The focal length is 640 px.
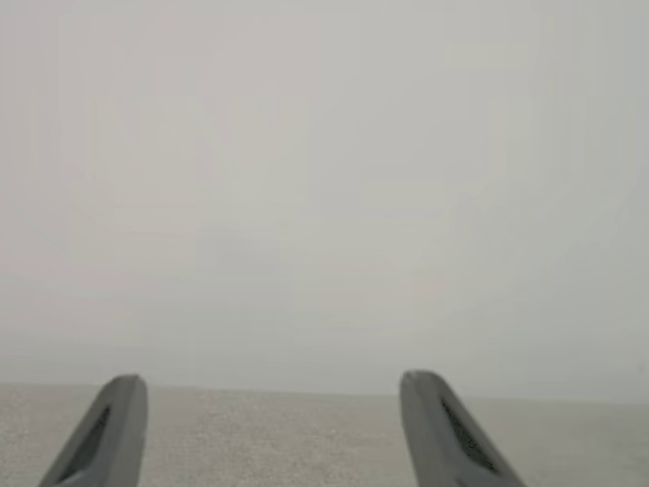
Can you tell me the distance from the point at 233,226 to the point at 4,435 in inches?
9.45

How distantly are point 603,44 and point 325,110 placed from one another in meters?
0.238

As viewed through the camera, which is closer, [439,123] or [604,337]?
[439,123]

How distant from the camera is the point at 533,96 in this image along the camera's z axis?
0.540 metres

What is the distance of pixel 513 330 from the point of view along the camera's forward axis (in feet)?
2.037

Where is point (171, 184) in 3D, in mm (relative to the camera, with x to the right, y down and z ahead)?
(-114, -45, 474)

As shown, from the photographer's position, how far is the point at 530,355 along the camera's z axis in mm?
639

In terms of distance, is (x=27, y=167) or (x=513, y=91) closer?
(x=27, y=167)

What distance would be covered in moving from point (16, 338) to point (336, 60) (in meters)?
0.323

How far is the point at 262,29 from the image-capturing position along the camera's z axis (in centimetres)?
45.6

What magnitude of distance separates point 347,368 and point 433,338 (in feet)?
0.281

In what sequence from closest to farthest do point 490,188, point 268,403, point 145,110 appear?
point 268,403, point 145,110, point 490,188

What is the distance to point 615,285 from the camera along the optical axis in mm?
640

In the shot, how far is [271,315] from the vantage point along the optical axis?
1.757 feet

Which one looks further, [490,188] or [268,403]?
[490,188]

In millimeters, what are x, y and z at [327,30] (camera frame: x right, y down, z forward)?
(2, -154, 471)

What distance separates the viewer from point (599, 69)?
1.801 feet

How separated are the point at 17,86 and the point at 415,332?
38.2 cm

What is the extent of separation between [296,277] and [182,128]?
0.503 feet

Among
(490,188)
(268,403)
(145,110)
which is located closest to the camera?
(268,403)

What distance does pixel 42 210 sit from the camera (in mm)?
451

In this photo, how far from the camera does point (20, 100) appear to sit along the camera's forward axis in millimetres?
422

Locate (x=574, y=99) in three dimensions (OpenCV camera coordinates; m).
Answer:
(0.207, -0.120, 0.552)
